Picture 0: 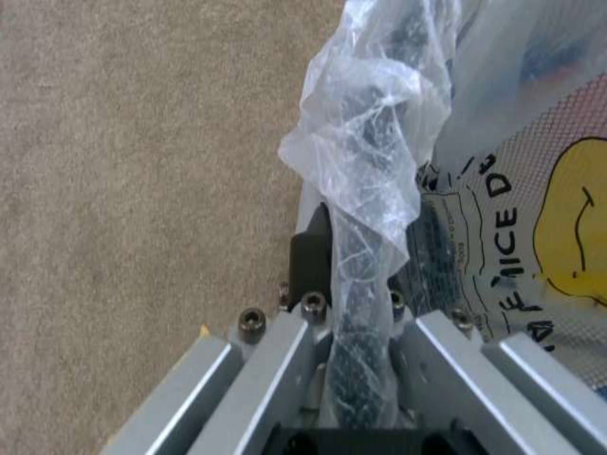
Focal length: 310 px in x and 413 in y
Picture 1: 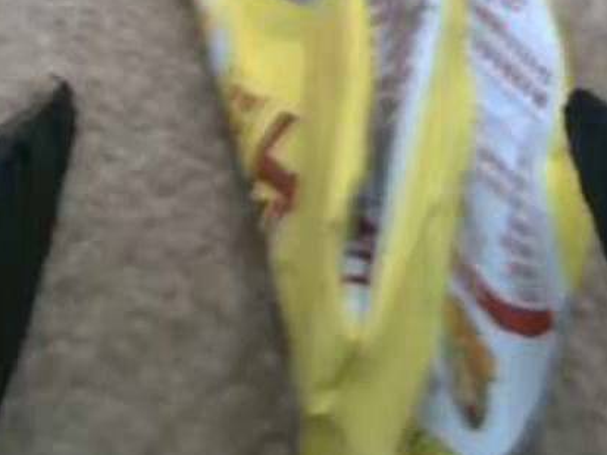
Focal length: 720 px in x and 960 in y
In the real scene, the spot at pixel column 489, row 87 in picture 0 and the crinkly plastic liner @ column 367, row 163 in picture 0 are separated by 0.14 m, point to point.
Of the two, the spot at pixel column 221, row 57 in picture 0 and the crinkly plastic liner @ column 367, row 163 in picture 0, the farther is the spot at pixel column 221, row 57 in picture 0.
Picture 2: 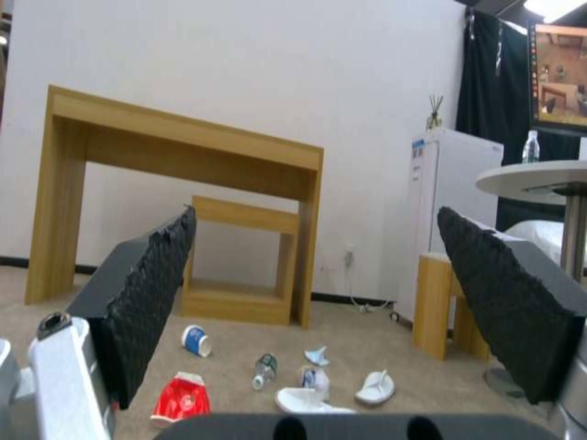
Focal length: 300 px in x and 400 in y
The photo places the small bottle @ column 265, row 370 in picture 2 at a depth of 1.09 m.
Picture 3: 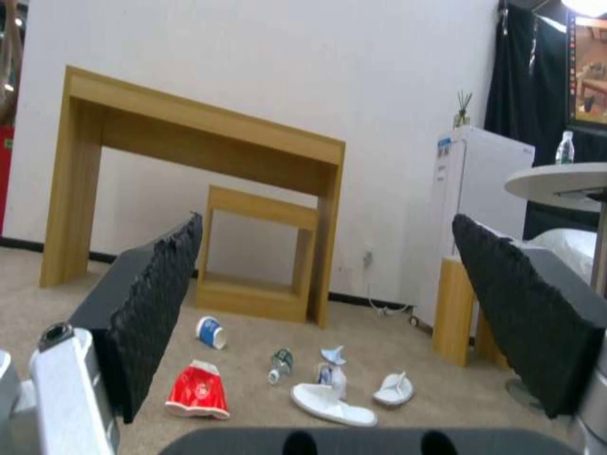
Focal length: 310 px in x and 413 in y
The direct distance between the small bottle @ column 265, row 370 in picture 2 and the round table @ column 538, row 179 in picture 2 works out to 1.29 m.
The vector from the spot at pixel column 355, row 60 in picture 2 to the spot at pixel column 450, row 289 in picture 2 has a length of 1.61 m.
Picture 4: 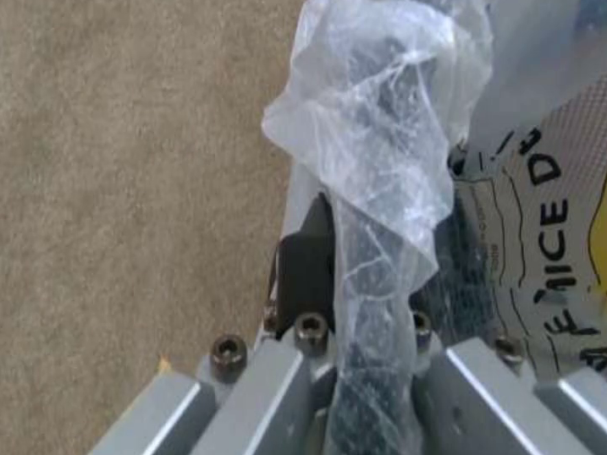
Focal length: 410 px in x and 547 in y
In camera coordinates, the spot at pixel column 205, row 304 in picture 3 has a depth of 1.59 m.
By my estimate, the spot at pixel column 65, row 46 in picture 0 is 0.36 m from the camera.
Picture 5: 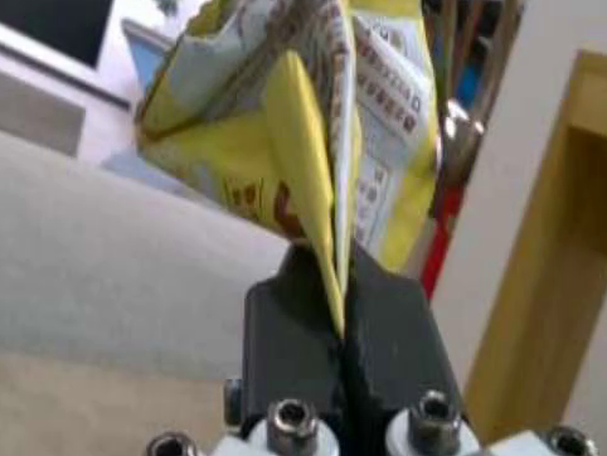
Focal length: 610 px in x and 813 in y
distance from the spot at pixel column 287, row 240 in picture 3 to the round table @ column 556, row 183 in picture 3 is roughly 1.61 m
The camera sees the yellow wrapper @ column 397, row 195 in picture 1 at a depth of 0.11 m.
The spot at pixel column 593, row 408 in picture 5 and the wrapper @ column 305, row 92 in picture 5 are 1.75 m apart.
